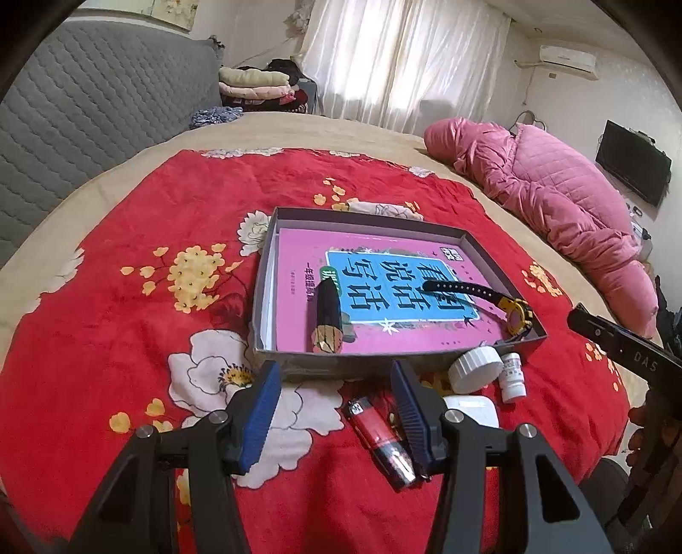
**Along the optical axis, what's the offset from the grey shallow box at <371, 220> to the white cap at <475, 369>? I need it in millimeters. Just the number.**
-171

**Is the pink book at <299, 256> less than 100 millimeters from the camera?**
No

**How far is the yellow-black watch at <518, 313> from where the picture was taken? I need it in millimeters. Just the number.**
243

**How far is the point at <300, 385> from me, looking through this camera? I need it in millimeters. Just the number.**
186

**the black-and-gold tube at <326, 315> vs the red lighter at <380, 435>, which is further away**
black-and-gold tube

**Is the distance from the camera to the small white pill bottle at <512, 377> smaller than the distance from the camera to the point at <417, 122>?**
Yes

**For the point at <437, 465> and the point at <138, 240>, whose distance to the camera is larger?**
point at <138, 240>

